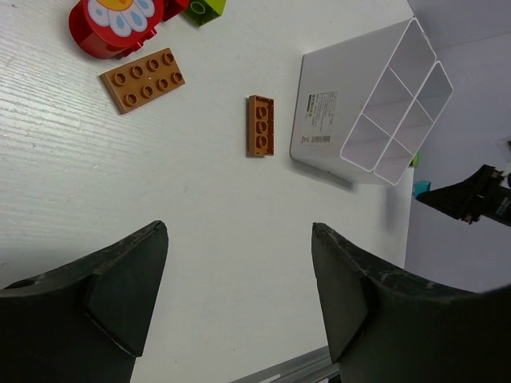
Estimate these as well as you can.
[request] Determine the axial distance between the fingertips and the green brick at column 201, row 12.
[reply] About 0.213 m.
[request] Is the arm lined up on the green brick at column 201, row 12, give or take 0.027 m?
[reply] No.
